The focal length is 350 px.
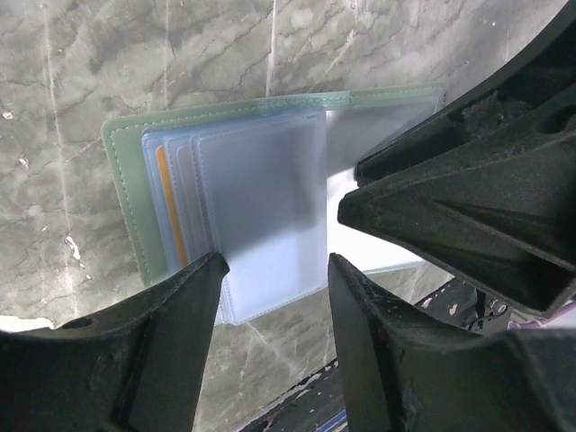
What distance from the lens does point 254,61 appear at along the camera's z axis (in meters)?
0.138

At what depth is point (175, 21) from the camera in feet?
0.395

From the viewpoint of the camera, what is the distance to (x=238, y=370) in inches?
7.96

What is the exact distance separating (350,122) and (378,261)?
93mm

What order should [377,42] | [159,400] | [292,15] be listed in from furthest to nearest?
[377,42] → [292,15] → [159,400]

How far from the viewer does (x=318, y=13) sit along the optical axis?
14.2cm

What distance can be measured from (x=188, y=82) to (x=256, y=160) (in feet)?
0.128

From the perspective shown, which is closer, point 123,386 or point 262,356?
point 123,386

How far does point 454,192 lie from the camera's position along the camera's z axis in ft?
0.386

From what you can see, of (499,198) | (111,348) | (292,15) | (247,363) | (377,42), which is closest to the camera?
(111,348)

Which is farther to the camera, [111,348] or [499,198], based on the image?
[499,198]

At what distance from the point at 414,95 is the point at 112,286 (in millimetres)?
172

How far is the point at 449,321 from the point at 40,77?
31.6cm

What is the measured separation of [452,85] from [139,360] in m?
0.200

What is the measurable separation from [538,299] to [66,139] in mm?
168

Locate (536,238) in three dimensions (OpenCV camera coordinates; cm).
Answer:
(7.8, 0.6, 10.9)

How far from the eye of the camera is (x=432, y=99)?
0.191 meters

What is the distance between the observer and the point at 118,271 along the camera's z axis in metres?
0.146

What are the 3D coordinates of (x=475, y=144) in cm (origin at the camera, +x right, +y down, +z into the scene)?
(5.9, -2.3, 11.0)

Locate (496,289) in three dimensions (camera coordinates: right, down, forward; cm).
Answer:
(7.3, 2.5, 12.2)

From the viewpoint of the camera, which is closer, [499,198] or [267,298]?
[499,198]

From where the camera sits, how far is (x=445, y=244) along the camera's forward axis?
13.2 centimetres

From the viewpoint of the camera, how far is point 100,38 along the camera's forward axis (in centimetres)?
11.2
